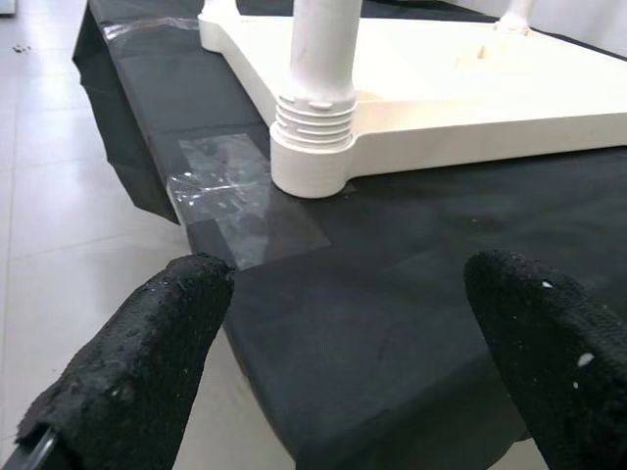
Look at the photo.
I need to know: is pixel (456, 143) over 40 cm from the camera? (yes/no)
No.

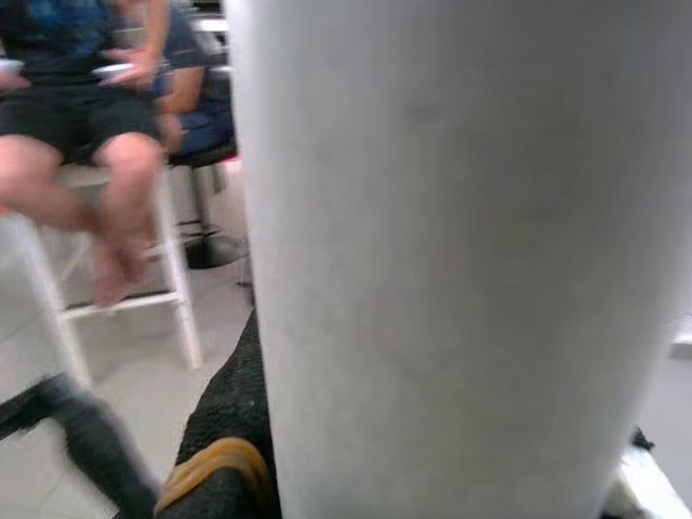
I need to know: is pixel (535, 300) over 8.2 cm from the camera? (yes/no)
No.

